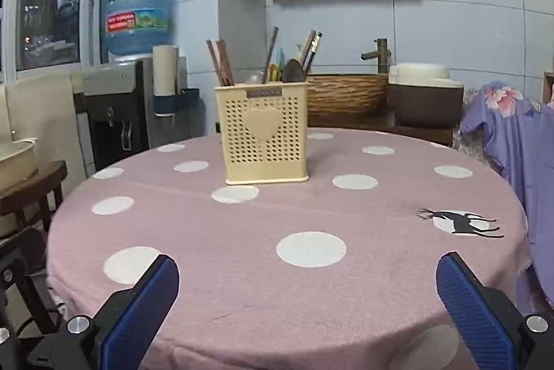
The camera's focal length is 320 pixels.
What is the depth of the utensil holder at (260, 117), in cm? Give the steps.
Actual span: about 13.2 cm
Opposite edges: (221, 135), (306, 131)
Apparent span = sqrt((306 - 221)^2 + (135 - 131)^2) = 85 px
Depth = focal length * actual span / apparent span = 320 * 13.2 / 85 = 49.7 cm
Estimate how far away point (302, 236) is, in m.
0.354
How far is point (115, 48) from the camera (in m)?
0.982
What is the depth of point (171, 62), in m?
0.961
